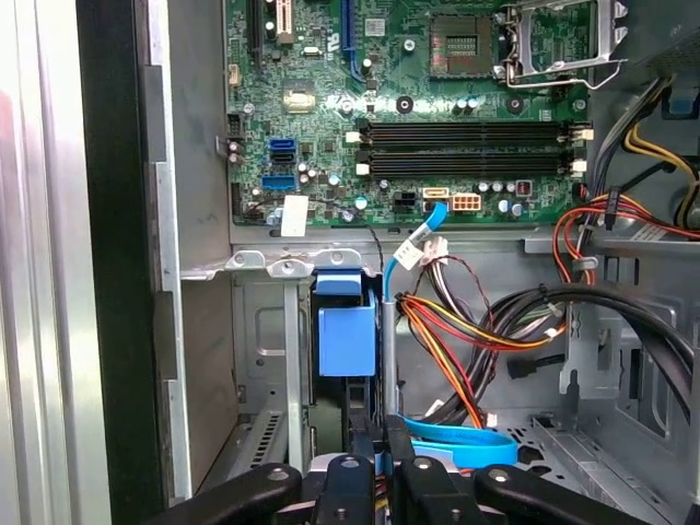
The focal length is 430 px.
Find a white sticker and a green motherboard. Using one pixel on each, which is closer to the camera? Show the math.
White sticker: at (295, 210), depth: about 23.9 cm
Green motherboard: at (373, 108), depth: about 29.0 cm
Comparison: 23.9 < 29.0
Answer: white sticker
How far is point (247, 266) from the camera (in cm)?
15.9
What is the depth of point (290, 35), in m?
0.276
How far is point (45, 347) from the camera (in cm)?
32.4
